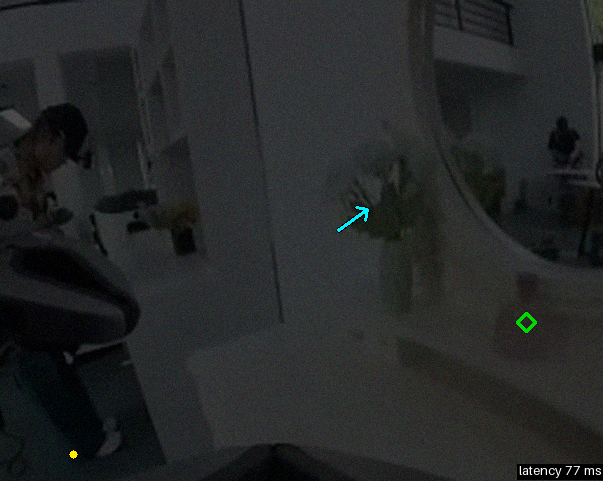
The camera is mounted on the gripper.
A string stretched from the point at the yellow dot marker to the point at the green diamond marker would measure 179.6 centimeters.
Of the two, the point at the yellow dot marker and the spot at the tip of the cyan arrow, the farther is the point at the yellow dot marker.
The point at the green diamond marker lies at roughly 41.6 centimeters from the camera.
